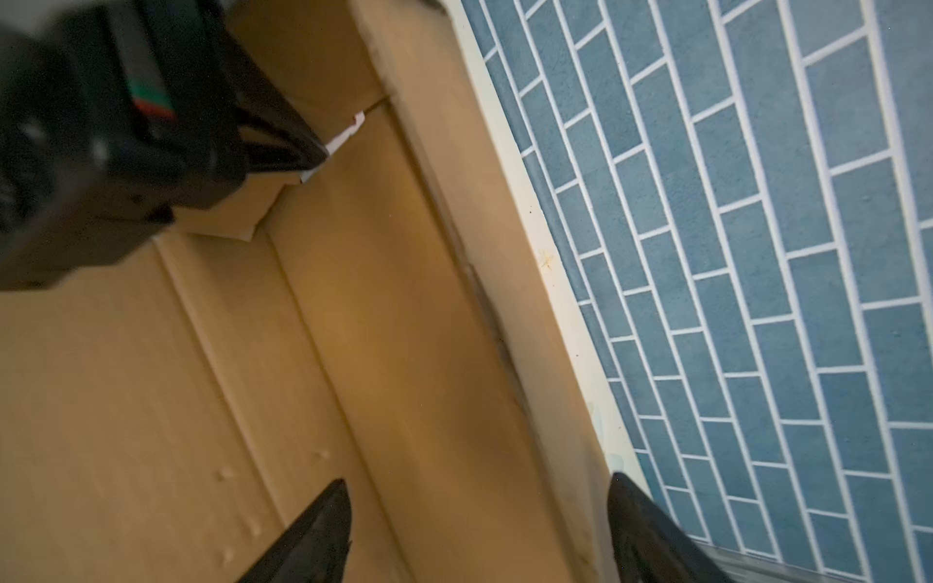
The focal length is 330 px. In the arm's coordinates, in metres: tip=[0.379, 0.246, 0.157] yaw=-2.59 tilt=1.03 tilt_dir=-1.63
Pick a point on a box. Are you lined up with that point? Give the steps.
Box: pixel (218, 373)
Going straight down, the gripper lands at: (301, 455)
Gap right in the image ≈ -0.047 m
Gap up in the image ≈ 0.040 m
Image right, in the arm's axes = (cos(yaw), sin(yaw)) = (cos(-2.59), sin(-2.59)) = (-0.852, -0.524)
Image up, in the arm's axes = (-sin(yaw), cos(yaw)) = (0.524, -0.852)
Move = gap right × image right + gap up × image up = -0.047 × (-0.852, -0.524) + 0.040 × (0.524, -0.852) = (0.061, -0.009) m
Target = tip + move = (0.379, 0.246) + (0.061, -0.009) = (0.440, 0.237) m
Distance to move = √(0.061² + (-0.009)²) = 0.062 m
Lined up (within 0.02 m)? 0.062 ≥ 0.02, so no
